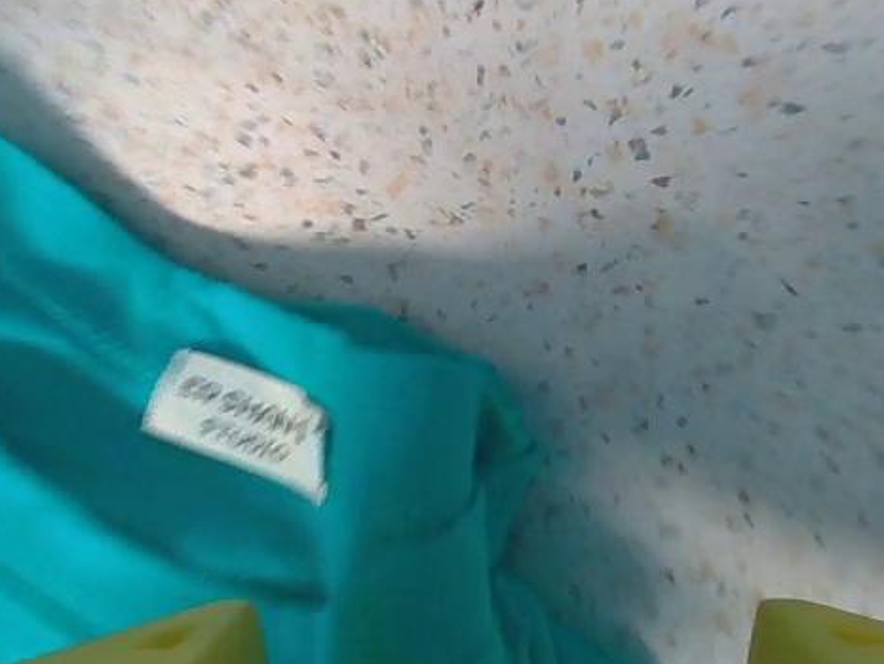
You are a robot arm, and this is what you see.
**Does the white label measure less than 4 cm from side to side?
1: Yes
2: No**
1

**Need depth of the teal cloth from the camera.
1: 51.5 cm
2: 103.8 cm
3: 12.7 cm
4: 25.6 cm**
3

